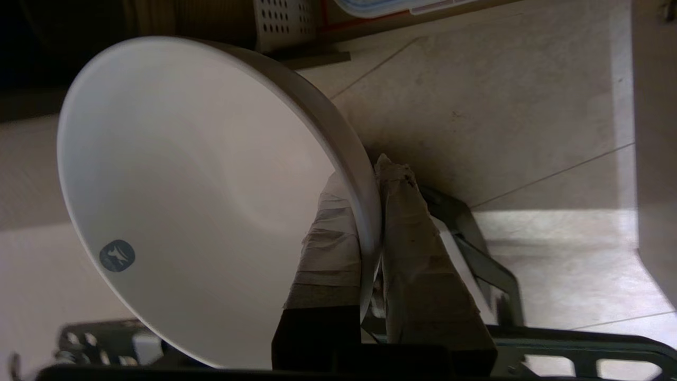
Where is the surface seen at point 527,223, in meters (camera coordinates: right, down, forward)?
(0.358, 0.060, 0.651)

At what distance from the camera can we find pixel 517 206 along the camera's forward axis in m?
0.645

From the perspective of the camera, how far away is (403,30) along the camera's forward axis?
0.535 metres

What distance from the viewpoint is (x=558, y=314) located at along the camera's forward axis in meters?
0.699

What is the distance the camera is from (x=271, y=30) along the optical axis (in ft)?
1.427

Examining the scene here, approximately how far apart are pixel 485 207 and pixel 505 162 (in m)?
0.097

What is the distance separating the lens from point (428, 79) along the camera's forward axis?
0.617 m

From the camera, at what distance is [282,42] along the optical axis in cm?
46.3

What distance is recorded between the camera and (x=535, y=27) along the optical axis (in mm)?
531

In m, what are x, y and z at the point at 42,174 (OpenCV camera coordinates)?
(-0.796, -0.046, 0.903)

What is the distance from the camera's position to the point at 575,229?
2.046 ft

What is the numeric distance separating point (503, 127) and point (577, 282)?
1.128 feet

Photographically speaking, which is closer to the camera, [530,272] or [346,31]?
[346,31]

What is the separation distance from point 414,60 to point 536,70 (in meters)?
0.199

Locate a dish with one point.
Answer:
(201, 196)

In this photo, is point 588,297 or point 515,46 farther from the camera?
point 588,297

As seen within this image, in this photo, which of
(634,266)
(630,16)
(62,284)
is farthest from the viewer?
(62,284)

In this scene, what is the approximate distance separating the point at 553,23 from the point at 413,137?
0.282m
